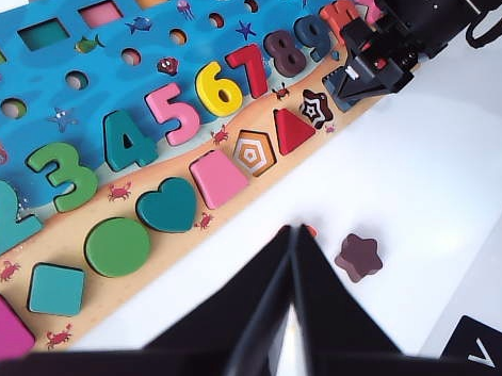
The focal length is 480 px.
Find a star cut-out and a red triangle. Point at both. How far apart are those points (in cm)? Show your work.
Star cut-out: at (358, 259), depth ≈ 36.7 cm
Red triangle: at (294, 131), depth ≈ 40.3 cm
Gap in the image plane ≈ 11.1 cm
Depth gap = 40.3 − 36.7 = 3.6 cm
Total distance = √(gap in the image plane² + depth gap²) = √(11.1² + 3.6²) = 11.7 cm
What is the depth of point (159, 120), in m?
0.33
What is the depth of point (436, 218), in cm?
42.9
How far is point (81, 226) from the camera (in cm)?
28.5
